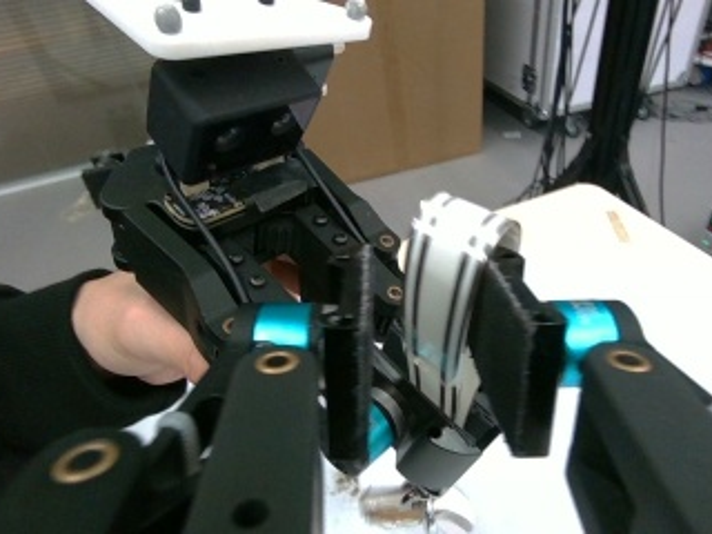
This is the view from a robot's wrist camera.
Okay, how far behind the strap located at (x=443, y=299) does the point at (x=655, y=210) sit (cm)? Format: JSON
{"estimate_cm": 145.5}
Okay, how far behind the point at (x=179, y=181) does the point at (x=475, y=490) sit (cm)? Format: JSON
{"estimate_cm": 16.3}
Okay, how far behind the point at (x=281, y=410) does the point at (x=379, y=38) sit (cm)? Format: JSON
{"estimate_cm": 154.9}
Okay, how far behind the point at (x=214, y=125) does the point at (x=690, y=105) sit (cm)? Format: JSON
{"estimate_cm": 194.9}
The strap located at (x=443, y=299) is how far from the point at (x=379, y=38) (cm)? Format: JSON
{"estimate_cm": 167.9}
